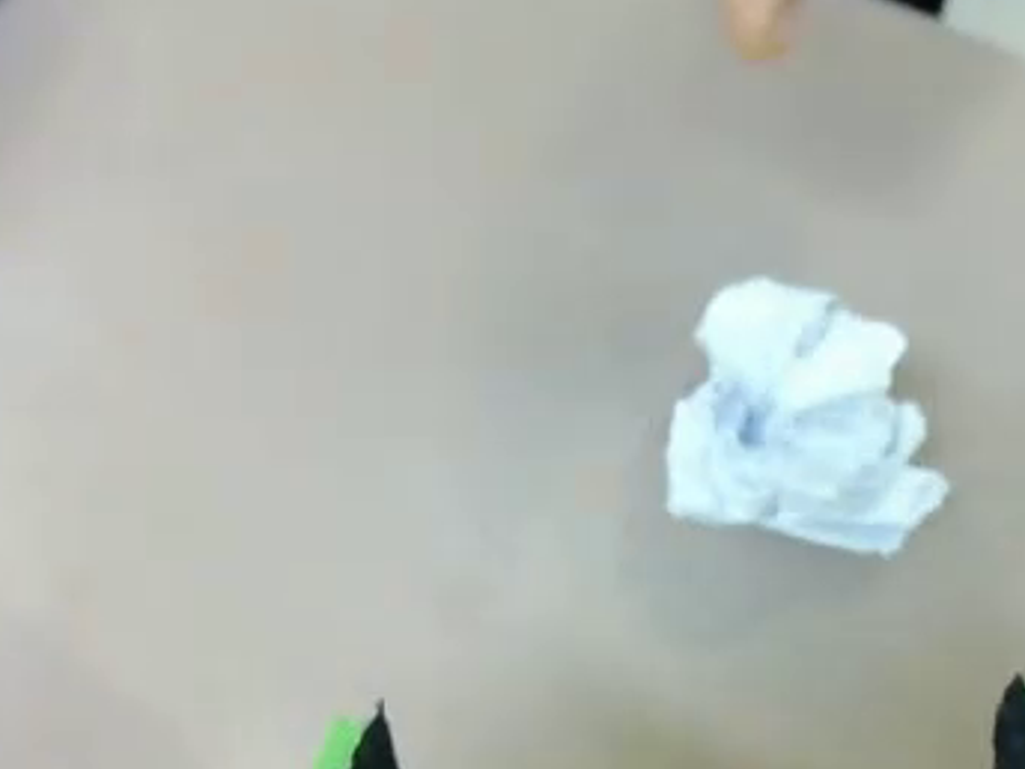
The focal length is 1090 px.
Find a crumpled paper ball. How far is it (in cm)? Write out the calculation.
Position in the image: (808, 418)
Endpoints: (690, 392), (924, 438)
Span in pixels = √((924 − 690)² + (438 − 392)²) = 238 px
True span ≈ 4.6 cm
Depth = focal length × true span ÷ span in pixels = 1090 × 4.6 ÷ 238 = 21.1 cm
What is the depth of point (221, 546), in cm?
23.9
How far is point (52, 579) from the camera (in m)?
0.24
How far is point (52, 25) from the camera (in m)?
0.26
